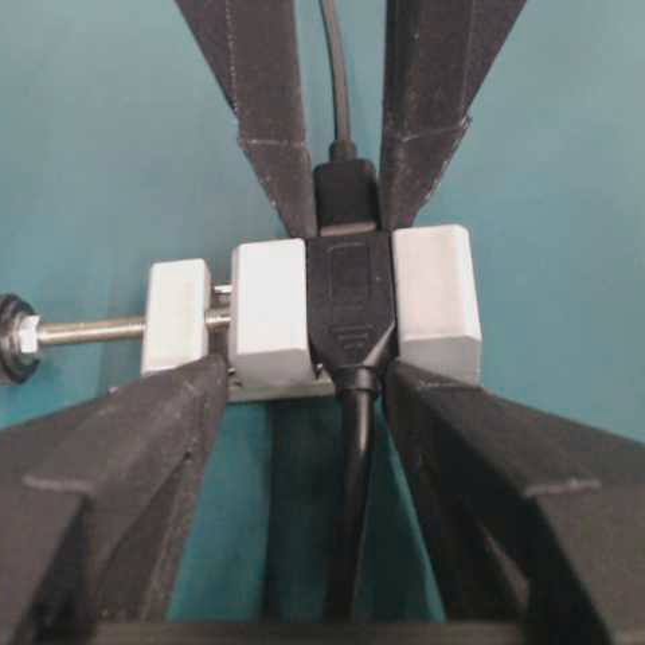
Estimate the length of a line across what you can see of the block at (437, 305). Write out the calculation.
Physical span ~ 1.5 cm
Edges: (396, 308), (476, 303)
Span in pixels = sqrt((476 - 396)**2 + (308 - 303)**2) = 80 px
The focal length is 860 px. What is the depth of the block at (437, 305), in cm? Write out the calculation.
Depth = focal length * physical span / span in pixels = 860 * 1.5 / 80 = 16.1 cm
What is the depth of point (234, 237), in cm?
19.7
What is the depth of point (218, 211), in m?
0.201
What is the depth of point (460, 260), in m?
0.163
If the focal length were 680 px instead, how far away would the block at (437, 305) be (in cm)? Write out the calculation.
Depth = focal length * physical span / span in pixels = 680 * 1.5 / 80 = 12.8 cm
